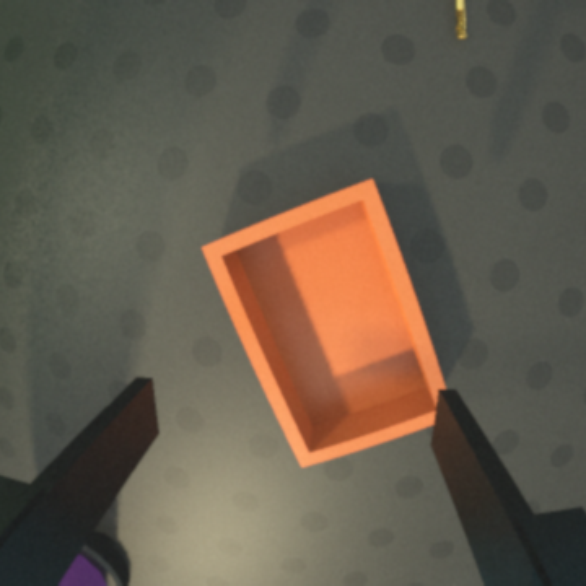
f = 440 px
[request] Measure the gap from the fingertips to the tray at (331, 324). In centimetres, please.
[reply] 8.6 cm
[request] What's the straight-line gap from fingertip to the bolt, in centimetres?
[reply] 20.5 cm
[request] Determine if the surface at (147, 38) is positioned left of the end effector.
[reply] yes
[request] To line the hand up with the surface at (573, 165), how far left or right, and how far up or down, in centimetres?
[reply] right 14.7 cm, up 9.7 cm
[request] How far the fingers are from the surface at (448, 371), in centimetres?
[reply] 11.9 cm
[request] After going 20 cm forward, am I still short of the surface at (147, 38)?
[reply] no
